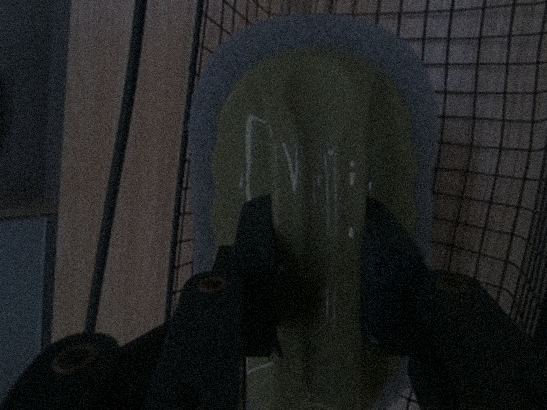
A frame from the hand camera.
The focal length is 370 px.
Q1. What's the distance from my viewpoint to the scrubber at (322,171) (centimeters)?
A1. Approx. 8.4 cm.

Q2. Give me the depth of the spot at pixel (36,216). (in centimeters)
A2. Approx. 124.3 cm.

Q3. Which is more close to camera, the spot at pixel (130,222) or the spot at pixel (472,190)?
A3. The spot at pixel (472,190).

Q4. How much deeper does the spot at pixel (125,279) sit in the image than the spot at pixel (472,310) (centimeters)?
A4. Approx. 24.8 cm.

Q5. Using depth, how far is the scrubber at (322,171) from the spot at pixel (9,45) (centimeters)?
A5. Approx. 180.9 cm.

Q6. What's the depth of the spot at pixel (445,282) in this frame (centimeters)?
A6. Approx. 7.3 cm.

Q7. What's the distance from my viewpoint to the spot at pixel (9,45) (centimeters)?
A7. Approx. 143.3 cm.

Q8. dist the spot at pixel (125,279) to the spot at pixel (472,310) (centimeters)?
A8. Approx. 29.8 cm.

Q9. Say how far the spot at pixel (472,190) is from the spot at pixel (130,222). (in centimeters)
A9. Approx. 24.9 cm.

